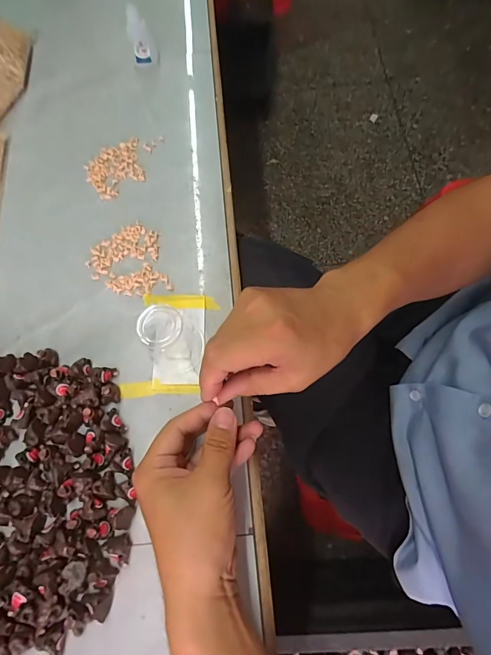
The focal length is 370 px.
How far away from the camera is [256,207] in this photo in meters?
1.309

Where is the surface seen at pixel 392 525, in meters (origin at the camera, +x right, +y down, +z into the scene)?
(0.158, 0.213, 0.398)

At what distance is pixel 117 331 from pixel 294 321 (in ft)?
0.686

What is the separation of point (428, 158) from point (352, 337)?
4.318ft

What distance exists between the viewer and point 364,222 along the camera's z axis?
4.151 feet

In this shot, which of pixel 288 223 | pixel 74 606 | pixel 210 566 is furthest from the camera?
pixel 288 223

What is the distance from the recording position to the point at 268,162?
1397 millimetres

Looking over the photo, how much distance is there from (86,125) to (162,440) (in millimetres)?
440

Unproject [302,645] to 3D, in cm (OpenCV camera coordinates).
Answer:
(7.6, 42.8, 49.1)

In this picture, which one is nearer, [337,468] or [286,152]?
[337,468]

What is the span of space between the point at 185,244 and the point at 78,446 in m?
0.230

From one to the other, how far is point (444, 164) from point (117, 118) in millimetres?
1219

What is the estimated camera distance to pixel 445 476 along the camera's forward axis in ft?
1.032

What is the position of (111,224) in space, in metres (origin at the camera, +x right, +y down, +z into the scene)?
(-0.152, -0.117, 0.427)

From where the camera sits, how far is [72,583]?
28.1cm

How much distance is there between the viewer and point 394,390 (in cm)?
39.8

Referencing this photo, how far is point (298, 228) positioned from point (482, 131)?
2.515 ft

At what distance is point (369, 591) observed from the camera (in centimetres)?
63.0

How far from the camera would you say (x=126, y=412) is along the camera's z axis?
0.351 m

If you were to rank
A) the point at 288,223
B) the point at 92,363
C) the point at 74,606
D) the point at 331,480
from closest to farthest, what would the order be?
the point at 74,606
the point at 92,363
the point at 331,480
the point at 288,223

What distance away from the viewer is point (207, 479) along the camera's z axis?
0.262m

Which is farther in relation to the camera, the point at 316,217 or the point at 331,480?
the point at 316,217

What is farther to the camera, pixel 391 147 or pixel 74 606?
pixel 391 147
